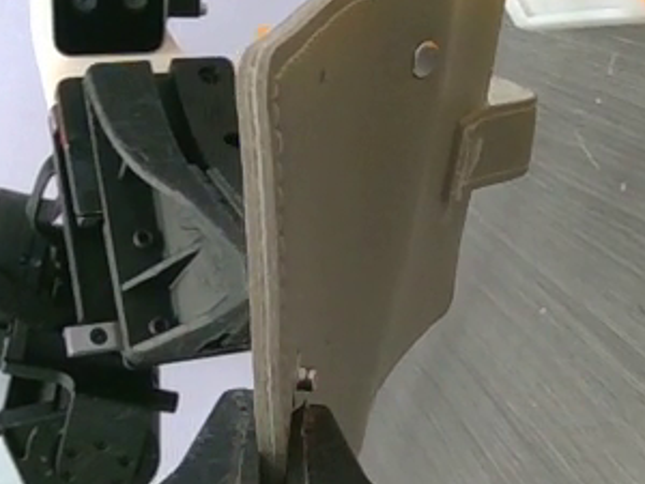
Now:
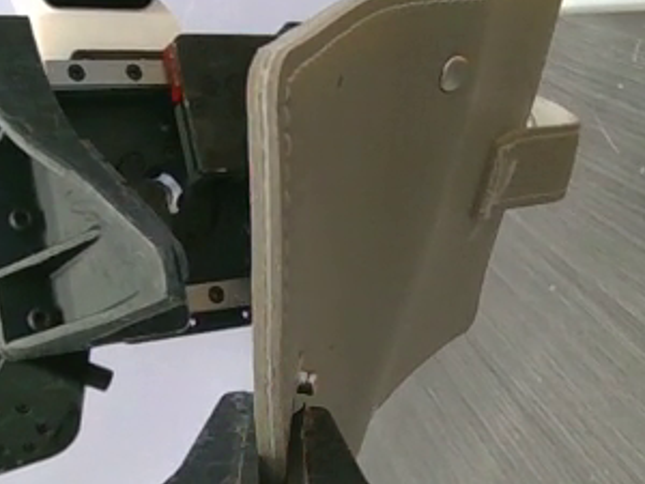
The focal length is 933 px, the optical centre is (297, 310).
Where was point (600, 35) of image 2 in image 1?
[576, 50]
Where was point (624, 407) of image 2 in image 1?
[617, 433]
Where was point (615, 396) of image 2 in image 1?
[608, 422]
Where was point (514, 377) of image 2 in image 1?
[511, 403]
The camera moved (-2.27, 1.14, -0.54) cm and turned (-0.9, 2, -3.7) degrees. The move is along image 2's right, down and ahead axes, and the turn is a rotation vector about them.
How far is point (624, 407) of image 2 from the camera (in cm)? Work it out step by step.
Match in image 1: (617, 433)
Lens distortion: small
Without the rotation = (617, 433) rotated by (0.9, -2, 3.7) degrees = (572, 436)
Parallax in x = 572 - 624 = -52 px
Pixels from centre = 572 - 297 = 275 px
Depth = (focal length * move right - pixels from centre * move ahead) / parallax = (933 * (-2.27) - 275 * (-0.54)) / (-52) = (-2117.91 - (-148.5)) / (-52) = -1969.41 / (-52) = 37.9 cm
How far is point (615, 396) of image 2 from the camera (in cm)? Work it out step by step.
Match in image 1: (608, 422)
Lens distortion: small
Without the rotation = (608, 422) rotated by (0.9, -2, 3.7) degrees = (564, 425)
Parallax in x = 564 - 615 = -51 px
Pixels from centre = 564 - 297 = 267 px
Depth = (focal length * move right - pixels from centre * move ahead) / parallax = (933 * (-2.27) - 267 * (-0.54)) / (-51) = (-2117.91 - (-144.18)) / (-51) = -1973.73 / (-51) = 38.7 cm
